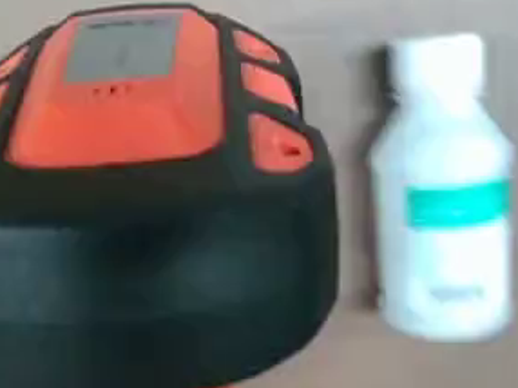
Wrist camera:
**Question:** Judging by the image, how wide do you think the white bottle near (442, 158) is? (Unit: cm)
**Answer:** 4.4 cm

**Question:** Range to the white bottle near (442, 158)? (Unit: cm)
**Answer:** Maybe 22.5 cm.

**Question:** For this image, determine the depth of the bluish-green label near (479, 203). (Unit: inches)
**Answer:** About 8.7 in from the camera.

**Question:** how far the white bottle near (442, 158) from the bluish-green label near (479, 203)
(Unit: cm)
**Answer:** I get 1.8 cm.

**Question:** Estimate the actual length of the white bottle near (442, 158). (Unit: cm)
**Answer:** Roughly 10.0 cm.

